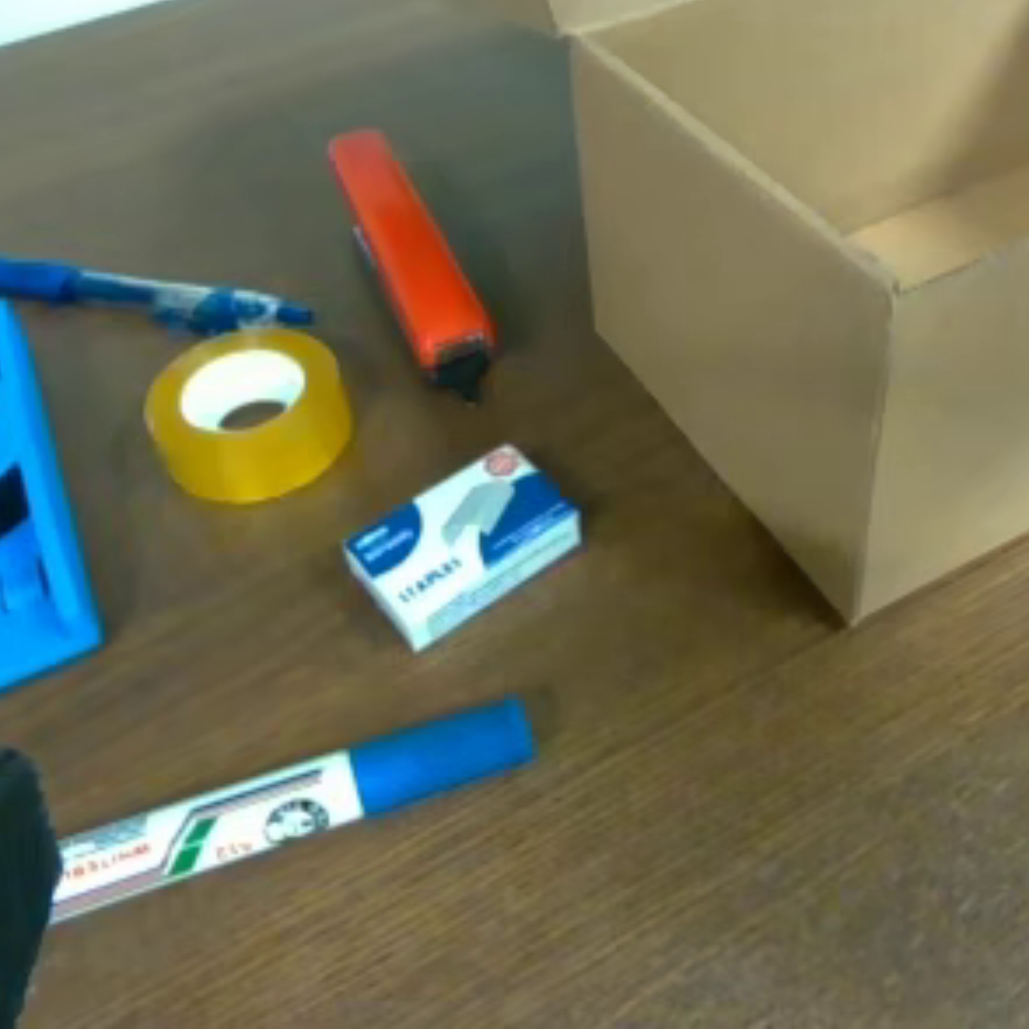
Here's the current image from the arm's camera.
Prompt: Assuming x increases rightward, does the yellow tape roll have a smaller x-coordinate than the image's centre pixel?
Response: Yes.

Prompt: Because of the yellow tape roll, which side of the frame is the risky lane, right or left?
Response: Left.

